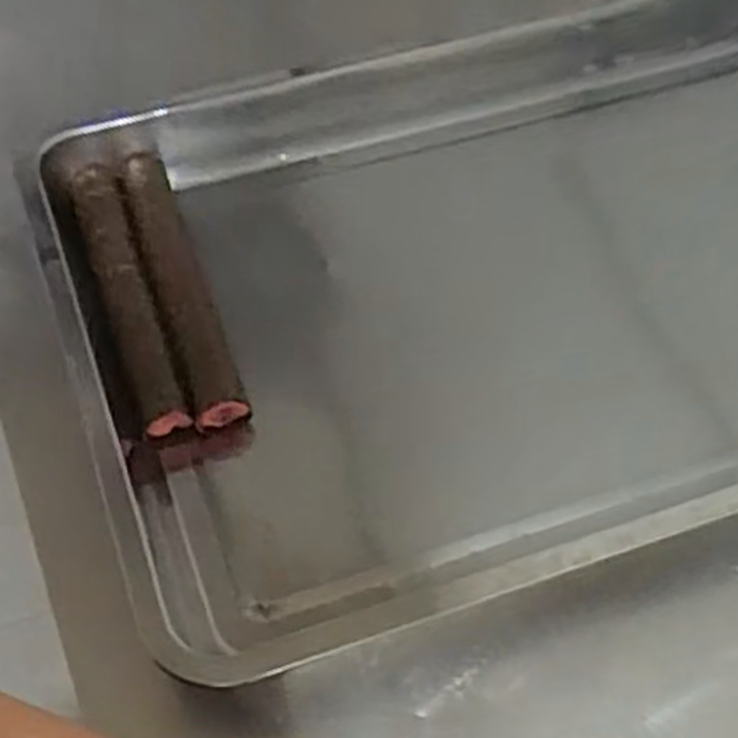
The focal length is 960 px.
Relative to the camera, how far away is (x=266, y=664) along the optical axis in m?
0.41

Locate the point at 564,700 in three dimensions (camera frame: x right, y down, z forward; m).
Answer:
(0.095, 0.162, 0.442)

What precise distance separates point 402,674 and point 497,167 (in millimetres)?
381

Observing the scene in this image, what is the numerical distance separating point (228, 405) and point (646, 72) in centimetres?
38.8

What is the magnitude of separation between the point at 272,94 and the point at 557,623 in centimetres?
38.5

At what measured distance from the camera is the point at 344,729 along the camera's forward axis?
44.1 centimetres

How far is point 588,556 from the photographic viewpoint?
0.44 meters

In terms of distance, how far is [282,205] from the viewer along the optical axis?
69.0 cm

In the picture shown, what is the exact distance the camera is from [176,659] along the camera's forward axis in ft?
1.36

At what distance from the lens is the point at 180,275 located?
584 millimetres

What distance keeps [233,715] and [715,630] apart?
253 mm

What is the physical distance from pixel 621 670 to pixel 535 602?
0.191 ft

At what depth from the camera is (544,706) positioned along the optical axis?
441 mm

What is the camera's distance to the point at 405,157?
0.68m

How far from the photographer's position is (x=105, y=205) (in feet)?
2.02

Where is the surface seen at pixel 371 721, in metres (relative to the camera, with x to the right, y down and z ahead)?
(0.001, 0.171, 0.442)

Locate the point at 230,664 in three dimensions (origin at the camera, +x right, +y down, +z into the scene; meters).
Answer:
(-0.062, 0.131, 0.410)
